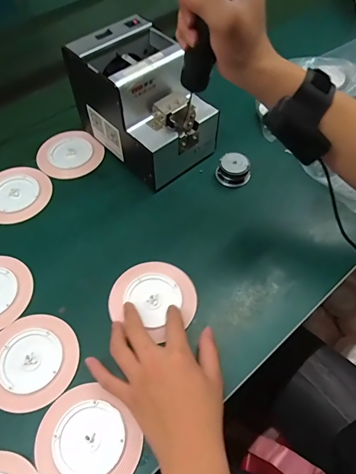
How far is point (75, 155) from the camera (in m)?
0.56
